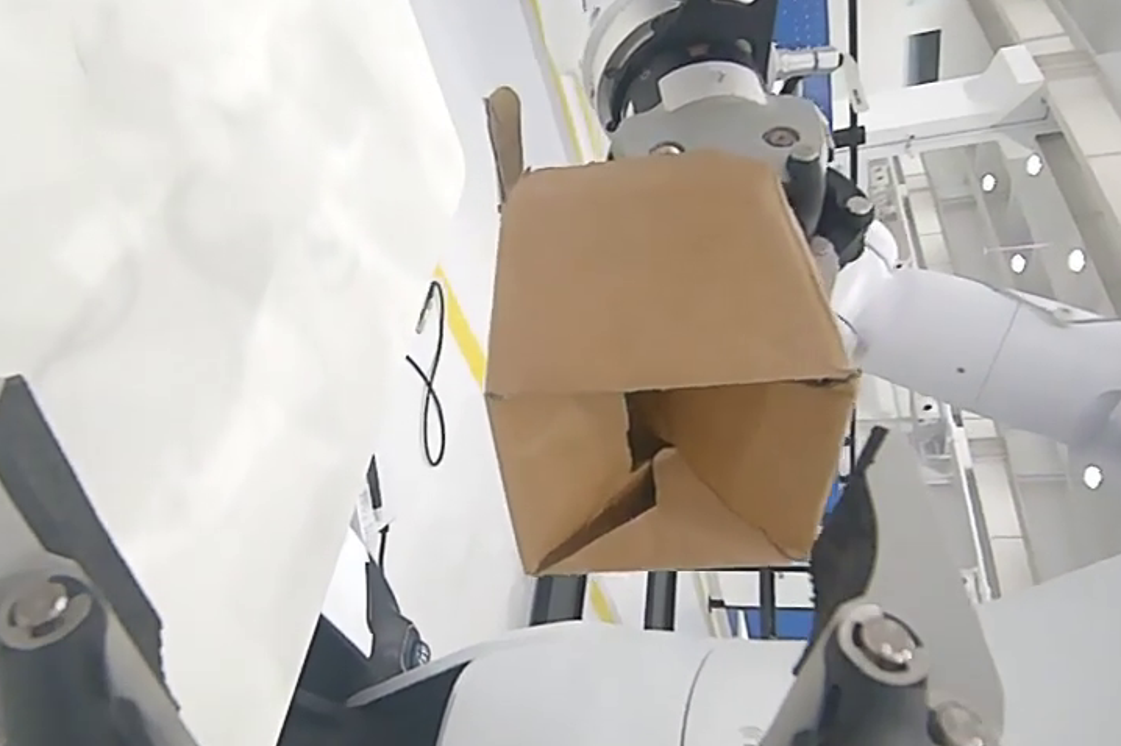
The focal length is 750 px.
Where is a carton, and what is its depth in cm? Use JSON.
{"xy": [664, 295], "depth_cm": 18.3}
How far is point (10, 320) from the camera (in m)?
0.274
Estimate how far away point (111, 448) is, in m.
0.315
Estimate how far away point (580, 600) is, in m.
2.743
